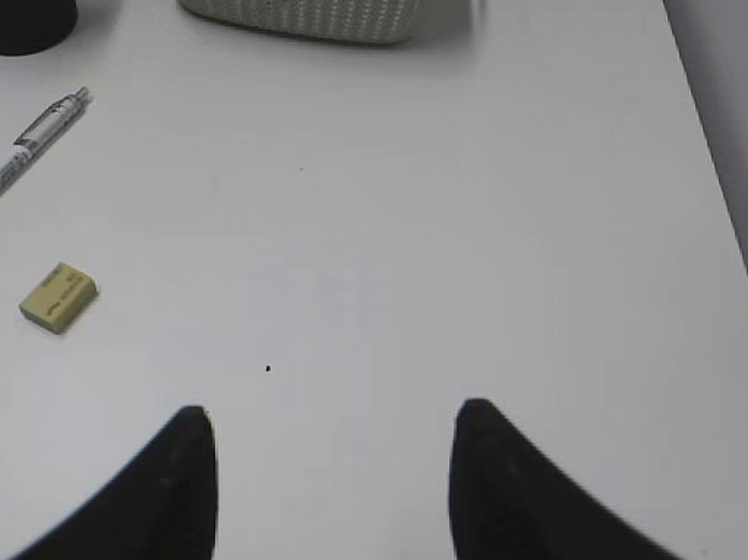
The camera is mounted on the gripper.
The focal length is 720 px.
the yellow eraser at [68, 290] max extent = 3.2 centimetres
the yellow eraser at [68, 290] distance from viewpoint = 35.5 centimetres
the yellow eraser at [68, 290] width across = 2.3 centimetres
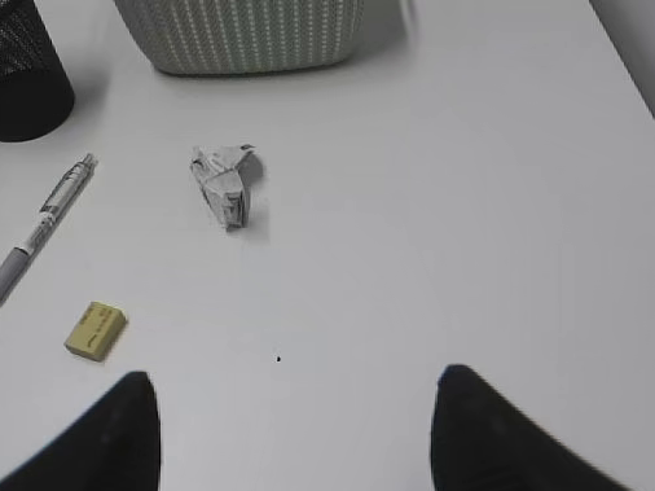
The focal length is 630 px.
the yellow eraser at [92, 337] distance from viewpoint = 36.4 centimetres
